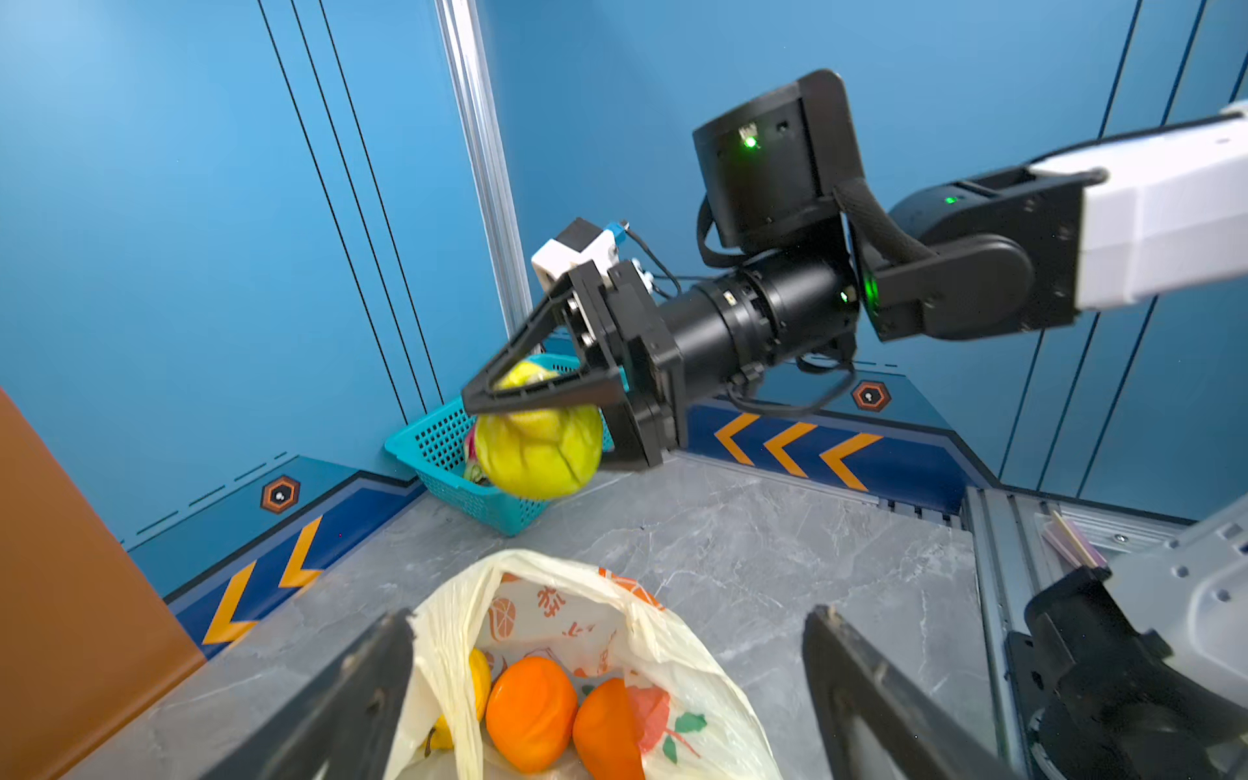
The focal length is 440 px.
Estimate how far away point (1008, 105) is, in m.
0.42
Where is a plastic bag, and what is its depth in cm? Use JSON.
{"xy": [522, 605], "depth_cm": 35.7}
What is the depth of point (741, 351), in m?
0.22
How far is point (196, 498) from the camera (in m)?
0.49
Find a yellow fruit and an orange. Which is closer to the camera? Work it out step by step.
Yellow fruit: at (539, 450), depth ≈ 22.3 cm
Orange: at (530, 710), depth ≈ 35.7 cm
Compare the depths: 22.3 < 35.7
Closer to the camera: yellow fruit
